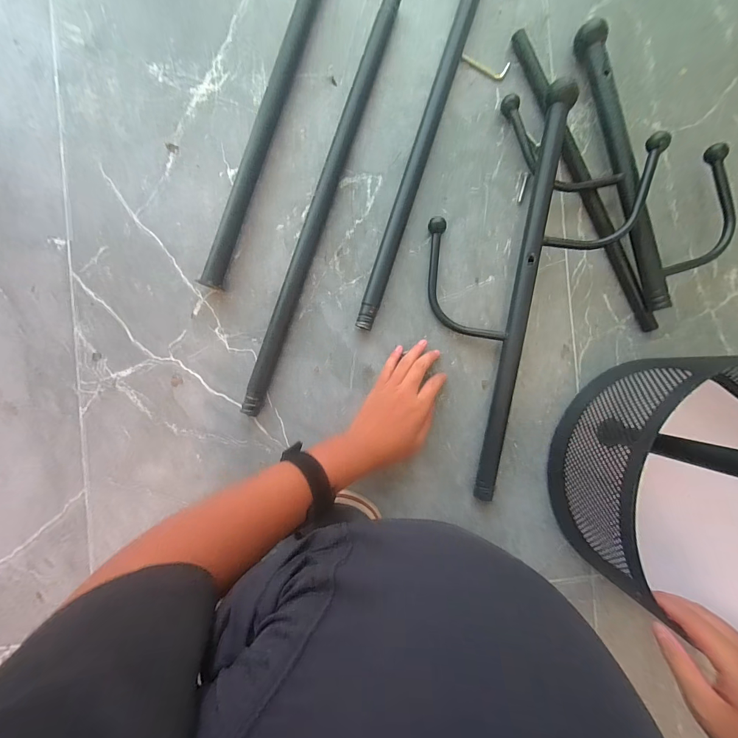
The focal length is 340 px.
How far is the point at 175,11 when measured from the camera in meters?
0.463

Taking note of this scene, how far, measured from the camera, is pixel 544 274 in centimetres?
47.6

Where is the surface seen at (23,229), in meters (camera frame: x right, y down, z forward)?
(-0.453, -0.183, 0.450)

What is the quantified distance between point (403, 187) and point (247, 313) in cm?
26.6

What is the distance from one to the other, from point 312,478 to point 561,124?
522 millimetres

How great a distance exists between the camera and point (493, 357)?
47.1 centimetres

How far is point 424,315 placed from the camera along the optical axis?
47.3 centimetres

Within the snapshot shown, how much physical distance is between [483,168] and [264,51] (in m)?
0.339

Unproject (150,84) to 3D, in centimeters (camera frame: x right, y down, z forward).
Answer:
(-29.2, -37.9, 45.7)

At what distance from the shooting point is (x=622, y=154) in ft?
1.518

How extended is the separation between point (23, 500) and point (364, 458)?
45.5 centimetres

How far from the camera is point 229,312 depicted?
0.459 meters

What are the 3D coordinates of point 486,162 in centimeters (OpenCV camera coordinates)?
(16.4, -28.7, 47.8)

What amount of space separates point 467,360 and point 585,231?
0.248 metres

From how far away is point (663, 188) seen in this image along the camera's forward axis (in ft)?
1.616

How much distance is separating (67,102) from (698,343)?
923 mm

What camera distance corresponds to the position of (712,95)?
1.628 feet

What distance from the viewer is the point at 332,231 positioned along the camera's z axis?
469 mm
